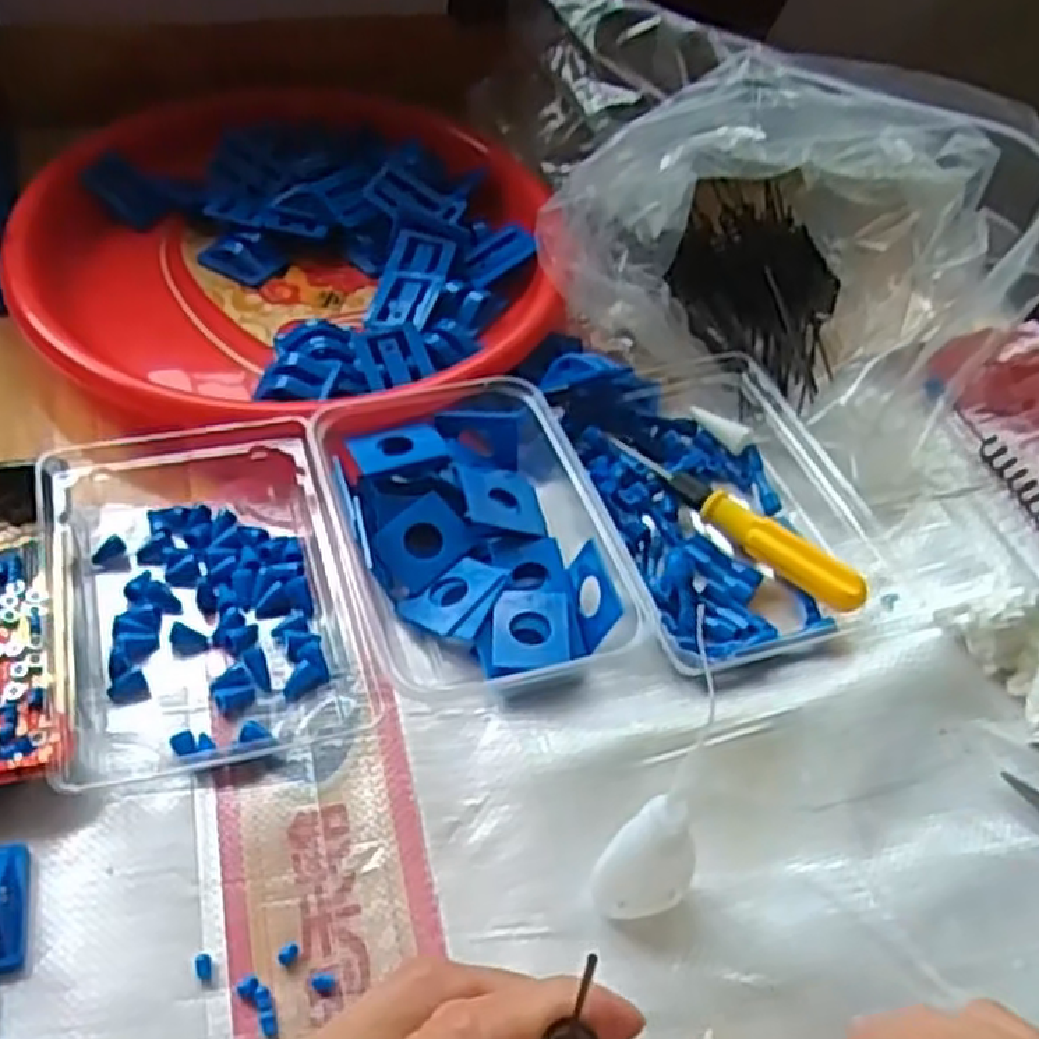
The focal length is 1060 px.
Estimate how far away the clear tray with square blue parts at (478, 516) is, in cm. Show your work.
Edges: (435, 387), (524, 692)
Actual size: about 13.9 cm
Apparent size = sqrt((524 - 435)^2 + (692 - 387)^2) = 318 px
Distance = focal length * actual size / apparent size = 1060 * 13.9 / 318 = 46.3 cm
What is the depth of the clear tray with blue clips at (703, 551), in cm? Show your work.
Edges: (568, 344), (730, 669)
Actual size: about 16.9 cm
Apparent size = sqrt((730 - 568)^2 + (669 - 344)^2) = 363 px
Distance = focal length * actual size / apparent size = 1060 * 16.9 / 363 = 49.3 cm
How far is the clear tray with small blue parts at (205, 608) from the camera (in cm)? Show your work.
Edges: (210, 428), (207, 769)
Actual size: about 14.4 cm
Apparent size = sqrt((210 - 207)^2 + (769 - 428)^2) = 341 px
Distance = focal length * actual size / apparent size = 1060 * 14.4 / 341 = 44.8 cm
